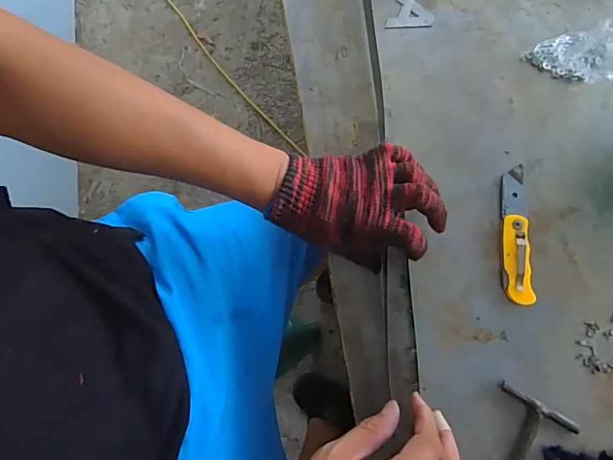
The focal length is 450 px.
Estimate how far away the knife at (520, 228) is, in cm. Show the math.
Opposite edges: (508, 170), (521, 305)
True span across the view ≈ 14.2 cm
Span in pixels = √((521 − 508)² + (305 − 170)²) = 136 px
Distance from the camera = focal length × true span / span in pixels = 450 × 14.2 / 136 = 47.0 cm
